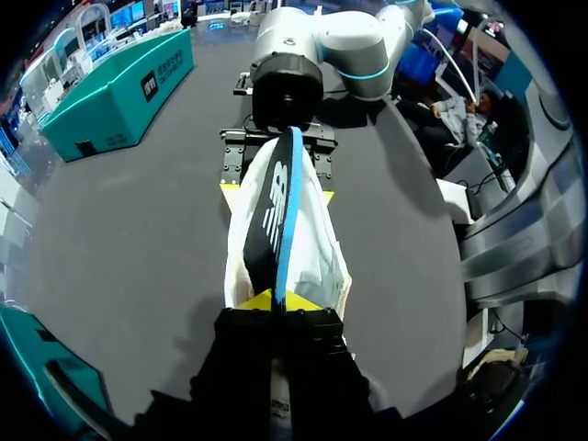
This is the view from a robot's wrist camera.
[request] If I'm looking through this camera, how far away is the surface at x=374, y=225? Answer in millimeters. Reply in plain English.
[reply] The estimated depth of the surface at x=374, y=225 from the camera is 258 mm.
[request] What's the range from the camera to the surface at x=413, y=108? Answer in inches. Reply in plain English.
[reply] The camera sees the surface at x=413, y=108 at a depth of 45.7 in.
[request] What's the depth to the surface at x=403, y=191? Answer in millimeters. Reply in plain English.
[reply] The surface at x=403, y=191 sits 294 mm from the camera.
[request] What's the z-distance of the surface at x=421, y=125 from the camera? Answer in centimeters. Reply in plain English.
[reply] The range from the camera to the surface at x=421, y=125 is 120.8 cm.
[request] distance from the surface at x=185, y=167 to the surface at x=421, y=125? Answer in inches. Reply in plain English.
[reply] The real-world distance between the surface at x=185, y=167 and the surface at x=421, y=125 is approximately 68.8 in.
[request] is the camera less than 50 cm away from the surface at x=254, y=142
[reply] yes
